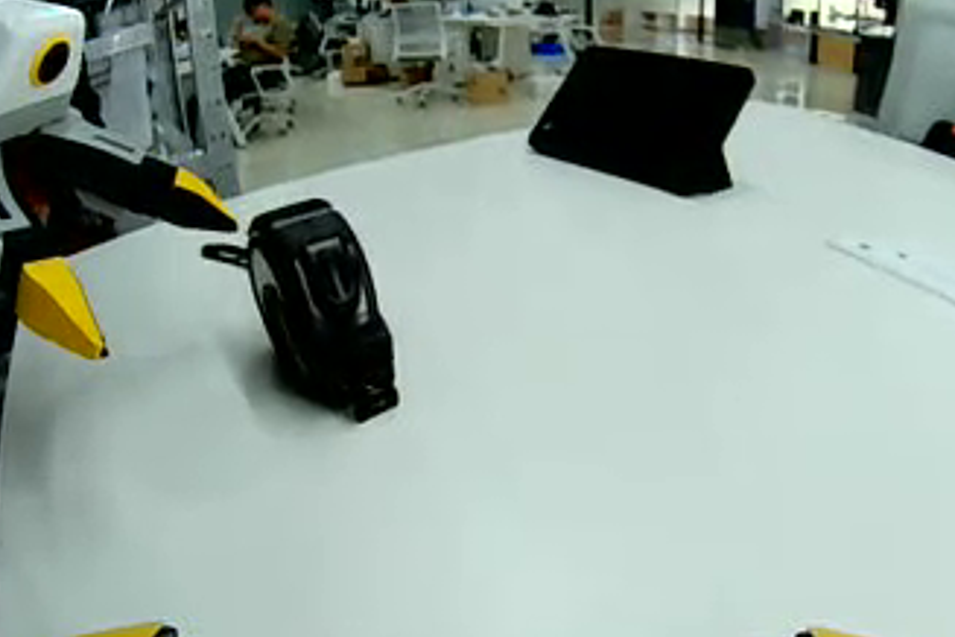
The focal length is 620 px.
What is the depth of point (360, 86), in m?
4.75
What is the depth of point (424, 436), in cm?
26.5
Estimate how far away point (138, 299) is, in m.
0.39
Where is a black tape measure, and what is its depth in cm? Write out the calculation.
Location: (313, 287)
Endpoints: (261, 216), (389, 409)
Size in the image = sqrt((389 - 261)^2 + (409 - 216)^2) = 232 px
Physical size: about 11.0 cm
Depth = focal length * physical size / size in the image = 620 * 11.0 / 232 = 29.4 cm
